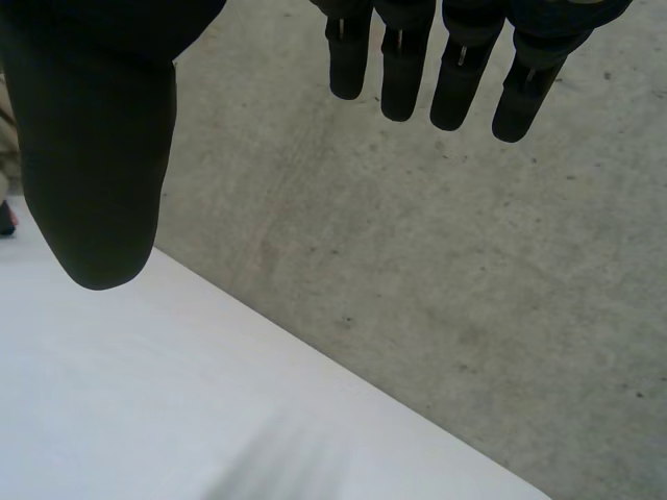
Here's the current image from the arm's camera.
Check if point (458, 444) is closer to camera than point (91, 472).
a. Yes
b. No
b
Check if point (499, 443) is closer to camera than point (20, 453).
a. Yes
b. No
b
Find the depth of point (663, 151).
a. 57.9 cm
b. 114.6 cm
a
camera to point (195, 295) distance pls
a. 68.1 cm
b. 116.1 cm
a
